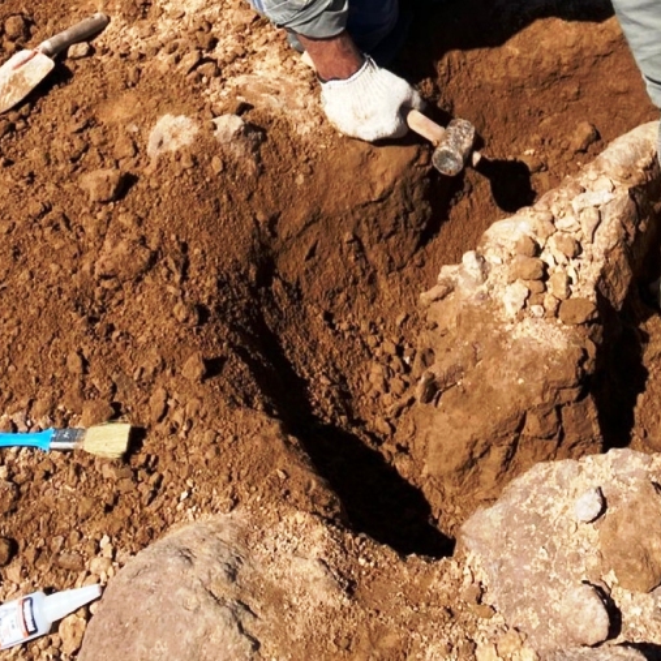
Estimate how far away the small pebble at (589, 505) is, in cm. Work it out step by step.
Edges: (591, 487), (591, 522)
Physical size ≈ 9.1 cm
Apparent size = 522 - 487 = 35 px
Focal length ≈ 790 px
Depth = focal length × physical size / apparent size = 790 × 9.1 / 35 = 205.4 cm
